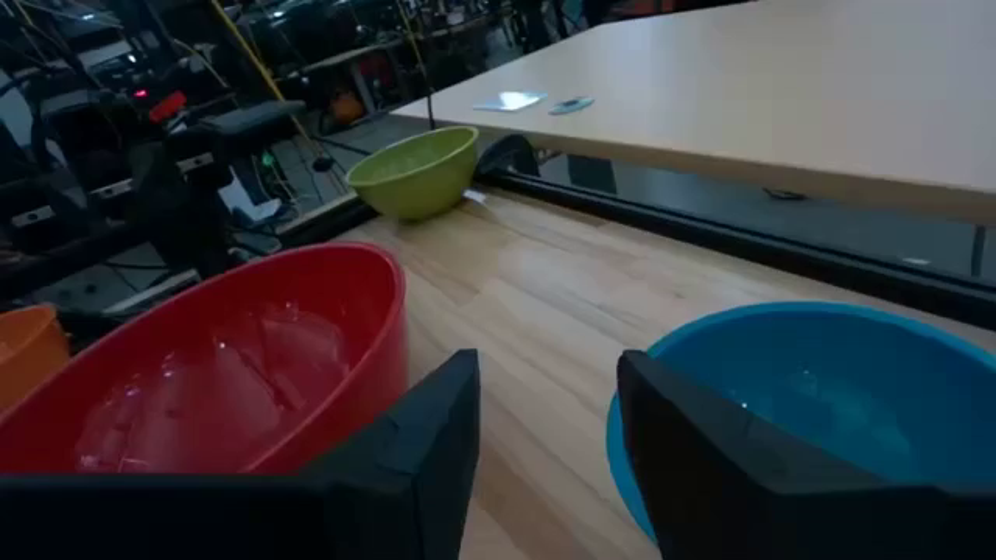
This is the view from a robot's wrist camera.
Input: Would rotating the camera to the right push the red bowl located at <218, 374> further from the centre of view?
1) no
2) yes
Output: 2)
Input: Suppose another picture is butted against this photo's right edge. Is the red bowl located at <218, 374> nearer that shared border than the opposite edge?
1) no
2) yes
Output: 1)
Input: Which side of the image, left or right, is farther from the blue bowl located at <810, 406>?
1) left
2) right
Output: 1)
